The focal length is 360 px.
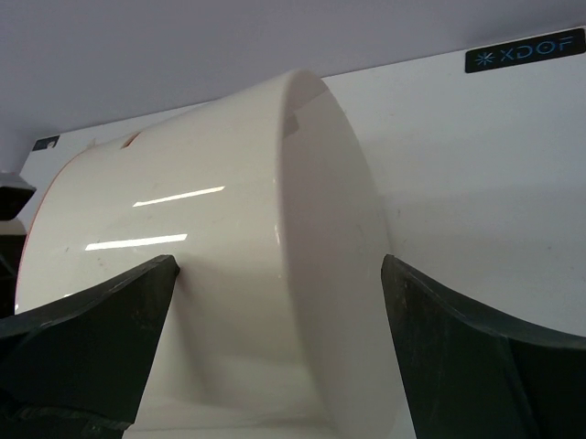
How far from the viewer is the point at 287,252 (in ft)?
0.429

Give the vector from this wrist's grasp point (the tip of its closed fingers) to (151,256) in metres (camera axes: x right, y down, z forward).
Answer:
(-0.055, -0.003, 0.006)

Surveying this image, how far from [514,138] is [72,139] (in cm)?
85.2

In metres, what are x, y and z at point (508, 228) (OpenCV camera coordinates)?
(0.195, 0.003, 0.323)

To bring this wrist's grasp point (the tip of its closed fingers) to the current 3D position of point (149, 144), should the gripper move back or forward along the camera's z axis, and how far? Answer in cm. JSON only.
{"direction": "forward", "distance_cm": 3.8}

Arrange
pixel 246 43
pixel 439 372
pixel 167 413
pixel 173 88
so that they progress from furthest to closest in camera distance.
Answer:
pixel 173 88, pixel 246 43, pixel 167 413, pixel 439 372

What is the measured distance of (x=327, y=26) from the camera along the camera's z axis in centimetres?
43.0

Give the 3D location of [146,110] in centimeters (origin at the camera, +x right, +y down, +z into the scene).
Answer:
(-27.9, -21.9, 68.0)

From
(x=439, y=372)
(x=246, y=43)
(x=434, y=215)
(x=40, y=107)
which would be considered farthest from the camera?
(x=40, y=107)

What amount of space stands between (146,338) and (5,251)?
0.269 m

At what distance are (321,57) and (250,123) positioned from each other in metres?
0.371

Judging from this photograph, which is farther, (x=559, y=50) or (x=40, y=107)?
(x=40, y=107)

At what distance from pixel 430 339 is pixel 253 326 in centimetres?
6.4

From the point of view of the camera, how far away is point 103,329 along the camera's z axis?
0.309 ft

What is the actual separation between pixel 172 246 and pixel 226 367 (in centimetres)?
5.4

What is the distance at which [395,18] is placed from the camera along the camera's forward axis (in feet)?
1.327

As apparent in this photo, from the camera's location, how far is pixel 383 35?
0.428 m

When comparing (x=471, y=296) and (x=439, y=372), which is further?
(x=471, y=296)

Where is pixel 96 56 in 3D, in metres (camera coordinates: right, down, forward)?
(-0.311, -0.267, 0.560)

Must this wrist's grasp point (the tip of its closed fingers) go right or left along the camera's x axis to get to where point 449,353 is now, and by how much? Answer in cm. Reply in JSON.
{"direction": "right", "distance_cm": 4.4}

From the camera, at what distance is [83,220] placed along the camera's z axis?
18.4cm

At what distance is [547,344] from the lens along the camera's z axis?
0.060 m

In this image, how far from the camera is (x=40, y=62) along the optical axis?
60.2cm

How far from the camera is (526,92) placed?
0.363m

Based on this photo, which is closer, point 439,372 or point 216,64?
point 439,372

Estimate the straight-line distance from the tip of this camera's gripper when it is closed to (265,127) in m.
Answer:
0.058

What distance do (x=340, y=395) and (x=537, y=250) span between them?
249mm
